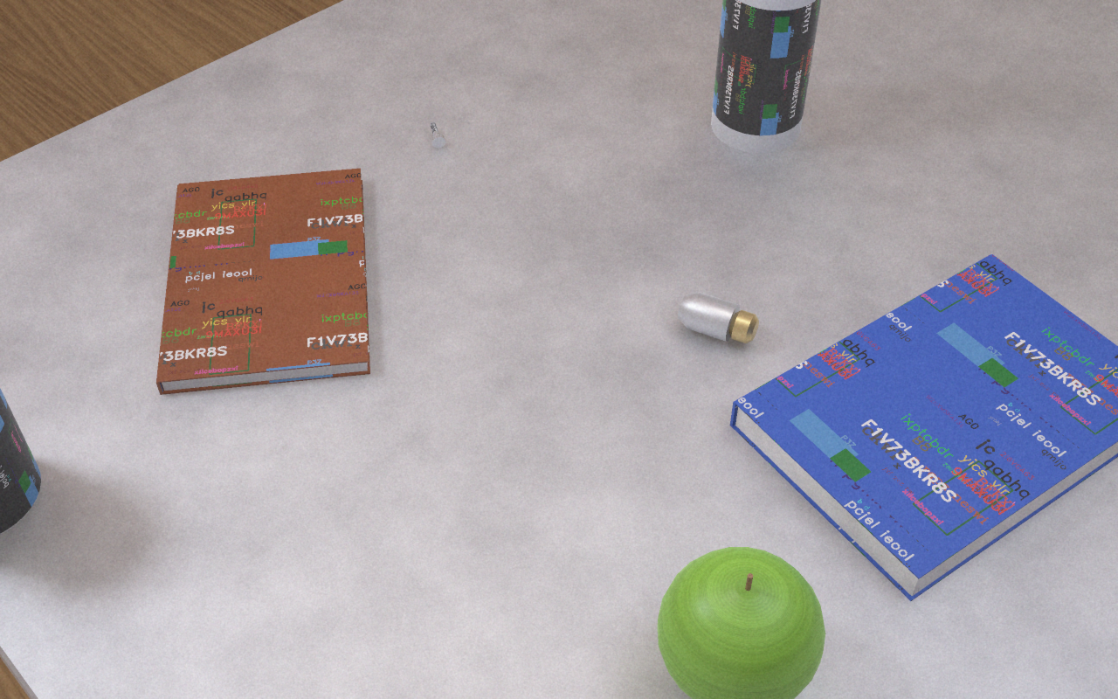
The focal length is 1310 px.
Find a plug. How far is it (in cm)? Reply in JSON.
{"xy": [717, 318], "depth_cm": 76.6}
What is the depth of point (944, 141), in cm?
90.7
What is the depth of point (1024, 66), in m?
0.967
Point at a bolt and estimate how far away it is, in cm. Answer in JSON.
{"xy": [437, 137], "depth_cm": 89.9}
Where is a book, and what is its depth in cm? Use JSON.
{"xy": [942, 421], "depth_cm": 71.0}
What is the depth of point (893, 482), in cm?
68.2
